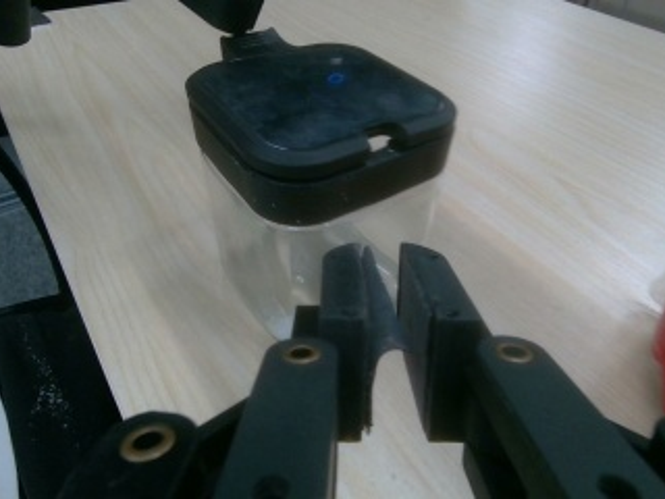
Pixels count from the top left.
Point (86, 287) appears at a camera distance of 20 centimetres.
Going straight from point (385, 456) to point (92, 194) covers 20 centimetres.
The depth at point (267, 306) is 18 centimetres.
The distance from the camera to point (385, 456) is 15 centimetres.
In this image, the depth of point (19, 425) is roughly 24 centimetres.
Point (92, 194) appears at a camera distance of 24 centimetres.
